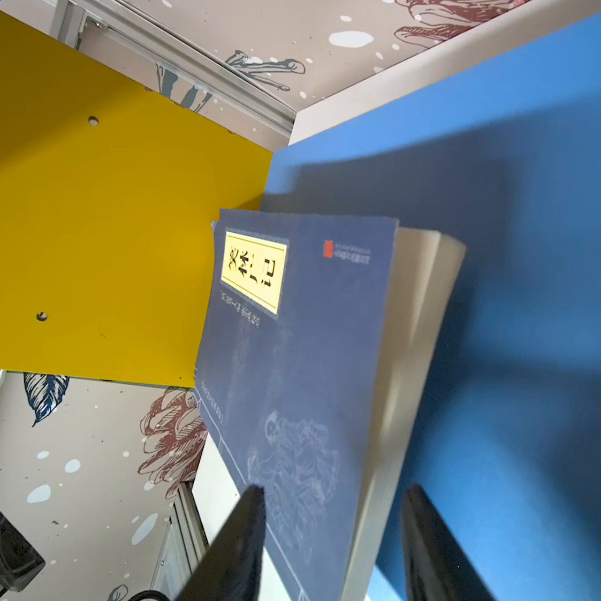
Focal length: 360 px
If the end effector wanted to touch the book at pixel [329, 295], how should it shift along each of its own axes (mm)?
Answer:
0 to the right, then 29 up, then 54 forward
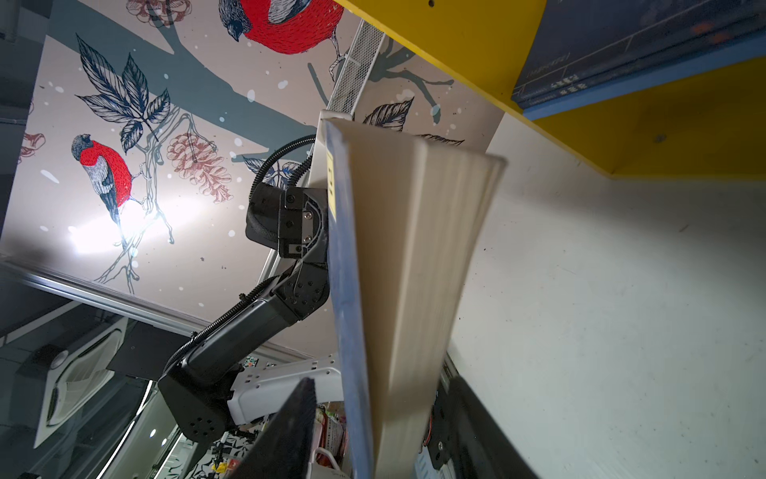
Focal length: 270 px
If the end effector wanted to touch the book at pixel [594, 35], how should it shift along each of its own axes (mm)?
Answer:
152 to the right, then 120 up, then 164 forward
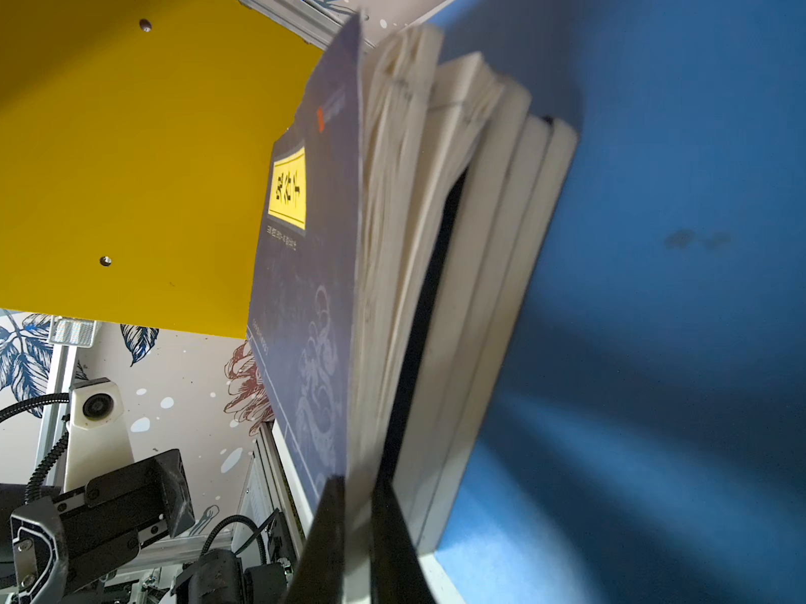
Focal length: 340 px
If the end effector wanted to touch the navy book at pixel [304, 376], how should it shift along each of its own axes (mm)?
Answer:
18 to the left, then 9 up, then 35 forward
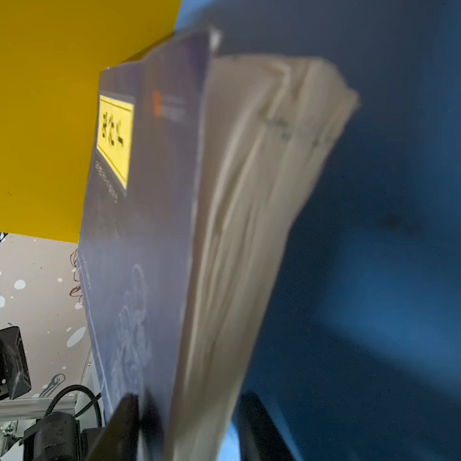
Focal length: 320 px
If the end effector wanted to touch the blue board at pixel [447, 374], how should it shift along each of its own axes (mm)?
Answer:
54 to the right, then 32 up, then 17 back
